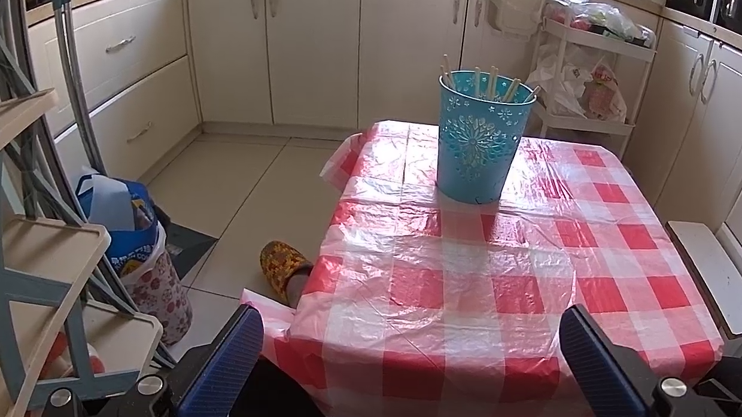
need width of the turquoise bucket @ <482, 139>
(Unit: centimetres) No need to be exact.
11 centimetres
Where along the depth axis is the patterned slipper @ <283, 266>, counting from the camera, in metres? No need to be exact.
0.85 metres
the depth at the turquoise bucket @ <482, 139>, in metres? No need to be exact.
0.45 metres
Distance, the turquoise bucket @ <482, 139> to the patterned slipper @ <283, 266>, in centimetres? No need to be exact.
61 centimetres
